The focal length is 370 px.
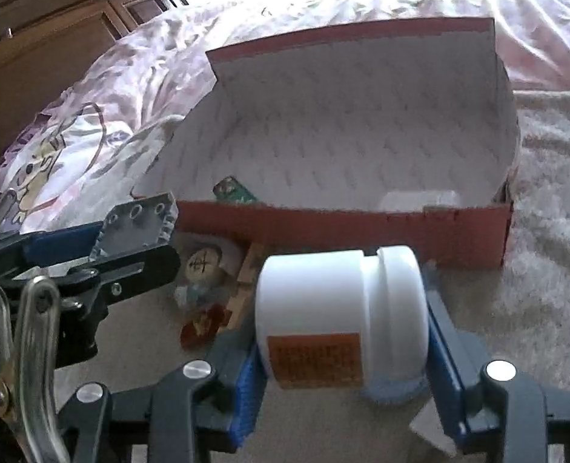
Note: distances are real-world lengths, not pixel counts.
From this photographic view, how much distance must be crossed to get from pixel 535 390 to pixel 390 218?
0.131 metres

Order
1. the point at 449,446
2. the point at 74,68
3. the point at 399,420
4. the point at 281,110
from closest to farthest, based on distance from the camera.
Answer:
the point at 449,446 < the point at 399,420 < the point at 281,110 < the point at 74,68

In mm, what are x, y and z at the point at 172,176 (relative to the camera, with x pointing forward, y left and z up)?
(330, 105, 49)

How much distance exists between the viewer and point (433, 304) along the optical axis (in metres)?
0.097

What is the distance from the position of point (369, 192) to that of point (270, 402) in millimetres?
158

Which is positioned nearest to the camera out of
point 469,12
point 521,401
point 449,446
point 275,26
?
point 521,401

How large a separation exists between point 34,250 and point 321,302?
0.577 ft

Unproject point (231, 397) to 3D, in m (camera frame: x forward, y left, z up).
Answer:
(0.074, 0.013, -0.036)

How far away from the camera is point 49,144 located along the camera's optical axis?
0.540 m

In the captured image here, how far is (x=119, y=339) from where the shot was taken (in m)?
0.260

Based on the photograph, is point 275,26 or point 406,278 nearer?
point 406,278

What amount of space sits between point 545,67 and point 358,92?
0.686 ft

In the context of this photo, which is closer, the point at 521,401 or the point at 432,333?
the point at 521,401

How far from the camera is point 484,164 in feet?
0.773

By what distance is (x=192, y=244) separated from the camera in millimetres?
279

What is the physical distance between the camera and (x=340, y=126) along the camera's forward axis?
325 mm

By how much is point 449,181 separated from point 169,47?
0.723 metres

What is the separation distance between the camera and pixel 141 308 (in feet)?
0.895

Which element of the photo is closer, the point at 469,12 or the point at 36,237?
the point at 36,237

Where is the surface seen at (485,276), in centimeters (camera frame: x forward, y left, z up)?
(18.7, -11.2, -2.8)

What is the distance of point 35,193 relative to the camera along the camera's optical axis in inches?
18.92

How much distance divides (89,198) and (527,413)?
45.0 centimetres

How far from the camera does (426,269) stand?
19.6 cm
